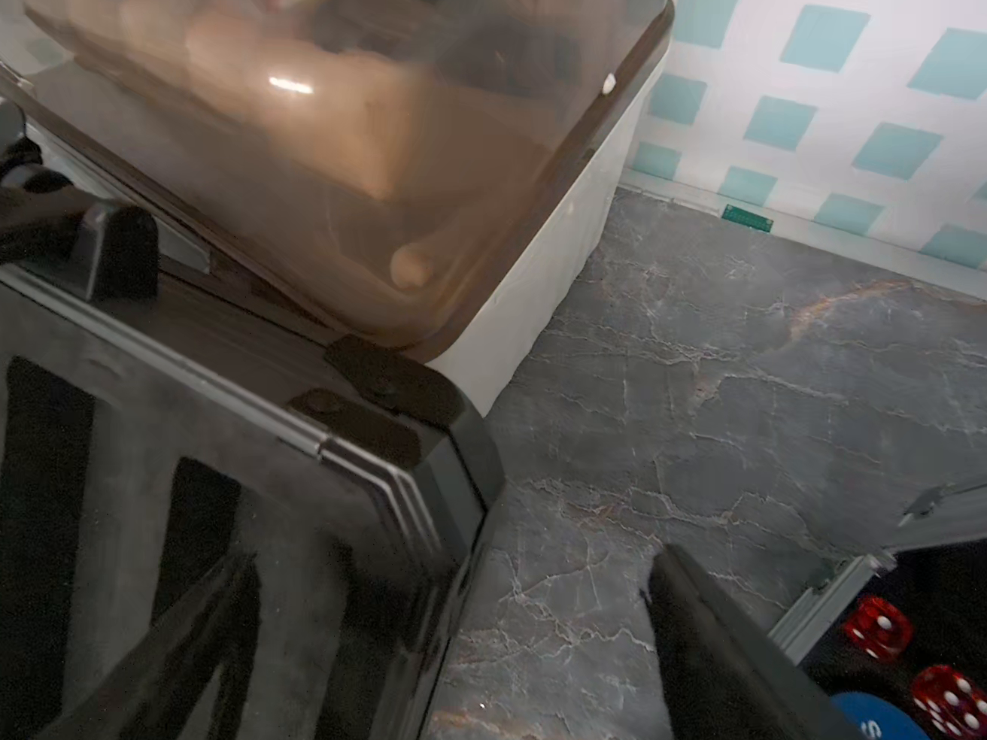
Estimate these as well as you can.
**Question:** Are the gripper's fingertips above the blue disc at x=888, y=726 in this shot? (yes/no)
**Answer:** Yes.

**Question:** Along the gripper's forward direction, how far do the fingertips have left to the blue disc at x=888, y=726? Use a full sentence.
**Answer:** Only counting the approach direction, the blue disc at x=888, y=726 is forward of the fingertip plane by 3.8 cm.

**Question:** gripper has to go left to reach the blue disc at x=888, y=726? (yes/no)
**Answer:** No

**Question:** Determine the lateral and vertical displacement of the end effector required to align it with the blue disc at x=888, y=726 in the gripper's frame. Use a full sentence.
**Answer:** It's 15.7 cm to the right and 11.8 cm down in the gripper's frame.

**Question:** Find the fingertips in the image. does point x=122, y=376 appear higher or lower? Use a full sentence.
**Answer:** Point x=122, y=376 is higher in the image.

